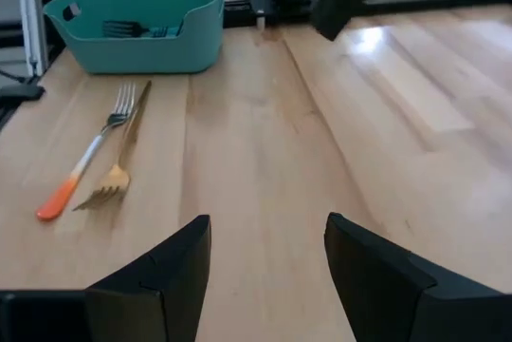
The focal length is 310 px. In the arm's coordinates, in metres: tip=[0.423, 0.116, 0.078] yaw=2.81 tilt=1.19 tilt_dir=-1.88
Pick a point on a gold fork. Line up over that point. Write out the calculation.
Gold fork: pixel (126, 142)
Spot straight below the gripper: (271, 326)
Offset right in the image ~ -0.127 m
Offset up in the image ~ 0.168 m
Image right, in the arm's axes = (cos(yaw), sin(yaw)) = (cos(2.81), sin(2.81)) = (-0.946, 0.326)
Image up, in the arm's axes = (-sin(yaw), cos(yaw)) = (-0.326, -0.946)
Move = offset right * image right + offset up * image up = -0.127 * (-0.946, 0.326) + 0.168 * (-0.326, -0.946) = (0.065, -0.200) m
Target = tip + move = (0.423, 0.116) + (0.065, -0.200) = (0.488, -0.084) m
Distance to move = sqrt(0.065**2 + (-0.200)**2) = 0.210 m
Lined up to begin with (within 0.02 m)? 0.210 >= 0.02, so no
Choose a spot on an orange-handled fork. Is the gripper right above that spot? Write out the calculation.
Orange-handled fork: pixel (61, 196)
Spot straight below the gripper: (271, 326)
Offset right in the image ~ -0.160 m
Offset up in the image ~ 0.100 m
Image right, in the arm's axes = (cos(yaw), sin(yaw)) = (cos(2.81), sin(2.81)) = (-0.946, 0.326)
Image up, in the arm's axes = (-sin(yaw), cos(yaw)) = (-0.326, -0.946)
Move = offset right * image right + offset up * image up = -0.160 * (-0.946, 0.326) + 0.100 * (-0.326, -0.946) = (0.119, -0.147) m
Target = tip + move = (0.423, 0.116) + (0.119, -0.147) = (0.542, -0.031) m
Distance to move = sqrt(0.119**2 + (-0.147)**2) = 0.189 m
Lined up (within 0.02 m)? 0.189 >= 0.02, so no
